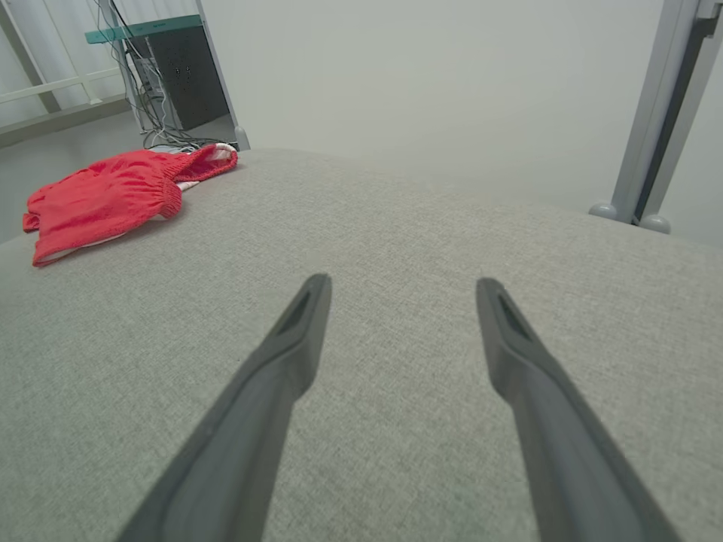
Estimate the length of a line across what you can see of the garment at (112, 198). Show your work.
Physical size ≈ 23.5 cm
Opposite edges: (25, 231), (235, 152)
Apparent size = √((235 - 25)² + (231 - 152)²) = 224 px
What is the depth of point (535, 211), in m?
0.333
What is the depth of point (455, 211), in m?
0.324
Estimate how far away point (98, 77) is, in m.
2.413
